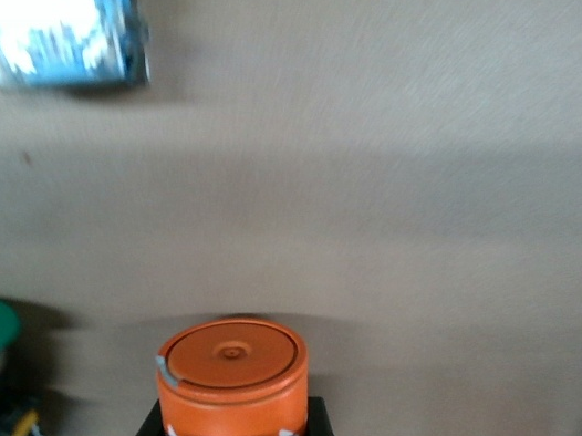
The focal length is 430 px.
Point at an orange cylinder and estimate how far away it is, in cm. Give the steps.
Pixel: (231, 375)
Opposite edges: (163, 418), (305, 418)
Apparent size = 305 − 163 = 142 px
Actual size ≈ 4.3 cm
Distance from the camera = focal length × actual size ÷ apparent size = 430 × 4.3 ÷ 142 = 13.0 cm
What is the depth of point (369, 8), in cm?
12.7
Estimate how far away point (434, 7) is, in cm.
12.7
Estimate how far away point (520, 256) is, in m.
0.149
